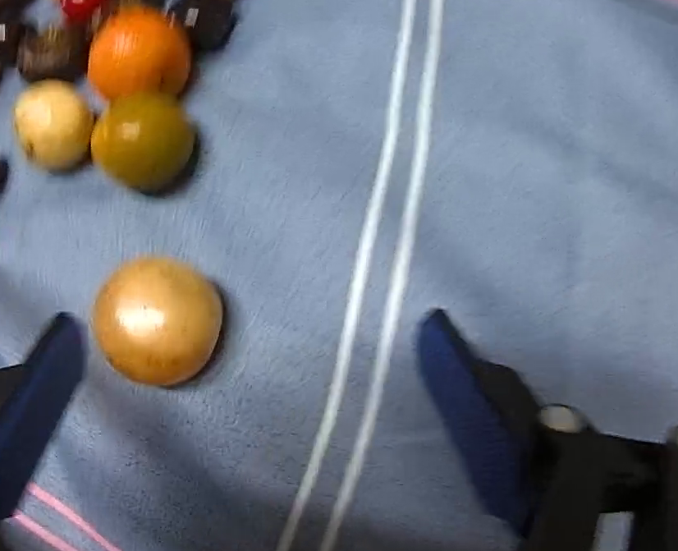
How far away from the viewer does point x=467, y=163 sit?
Maybe 0.192 m.
Please determine how far apart the lone golden-tan round fruit near x=158, y=320 and point x=244, y=434 are. Don't guess: give unknown if it isn't shown.
They're about 0.051 m apart.
